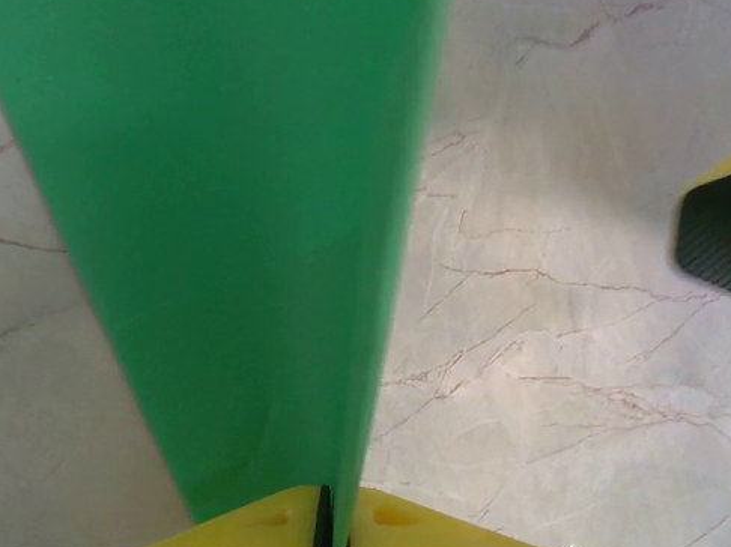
> To line the tool tip up with the green paper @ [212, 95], do you move up or down in the image?
up
> Left or right of the gripper: the green paper?
left
> How far should I advance the hand so its fingertips are level with the green paper? Round it.
1 inch
